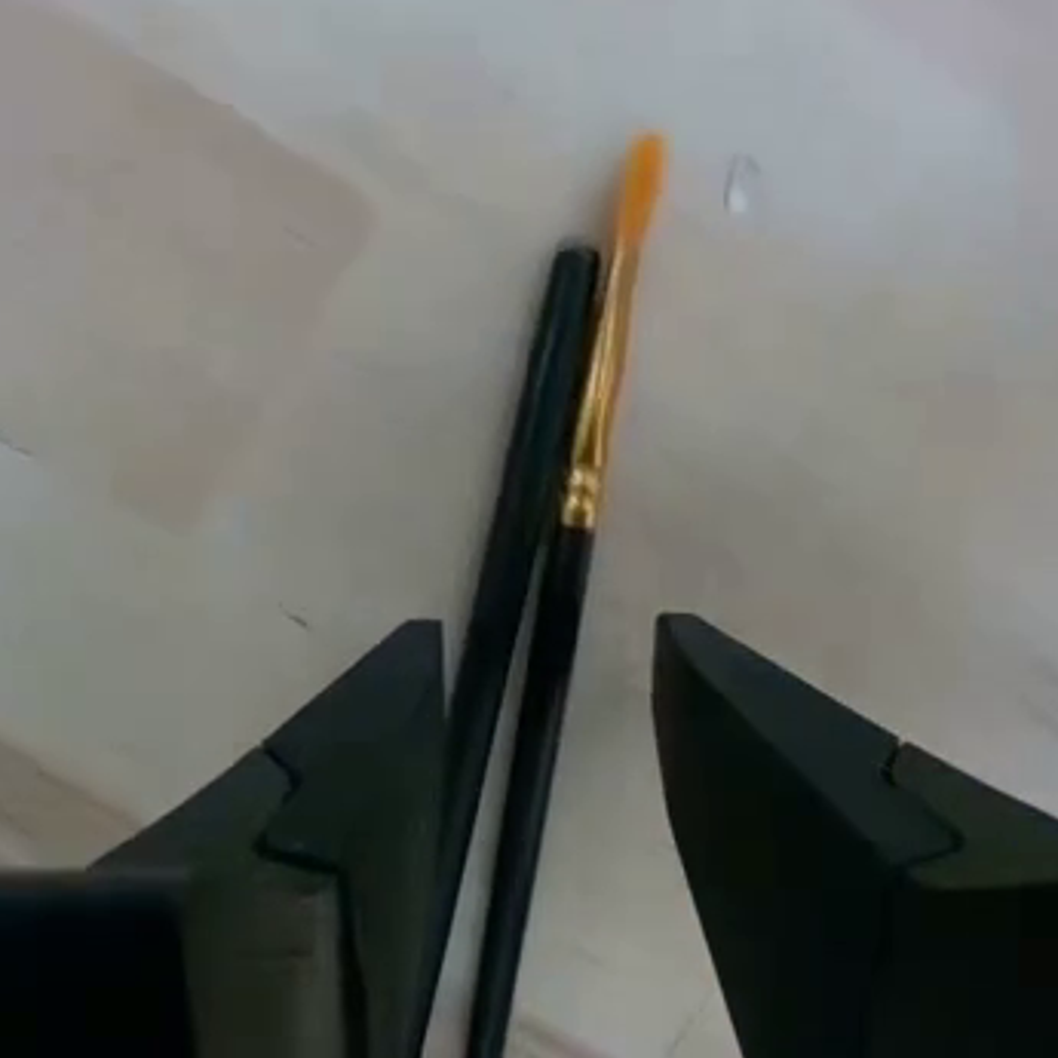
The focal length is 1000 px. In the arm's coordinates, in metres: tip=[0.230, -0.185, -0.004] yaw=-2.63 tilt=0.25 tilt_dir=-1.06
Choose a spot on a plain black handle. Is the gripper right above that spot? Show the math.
Plain black handle: pixel (571, 553)
Going straight down, the gripper lands at: (566, 662)
Gap right in the picture ~ 0.001 m
Gap up in the picture ~ 0.013 m
Picture right, in the arm's axes = (cos(yaw), sin(yaw)) = (cos(-2.63), sin(-2.63)) = (-0.872, -0.490)
Picture up, in the arm's axes = (-sin(yaw), cos(yaw)) = (0.490, -0.872)
Move = gap right * picture right + gap up * picture up = 0.001 * (-0.872, -0.490) + 0.013 * (0.490, -0.872) = (0.005, -0.012) m
Goal = tip + move = (0.230, -0.185) + (0.005, -0.012) = (0.235, -0.197) m
Length of the move = sqrt(0.005**2 + (-0.012)**2) = 0.013 m
Lined up (within 0.02 m)? 0.013 < 0.02, so yes
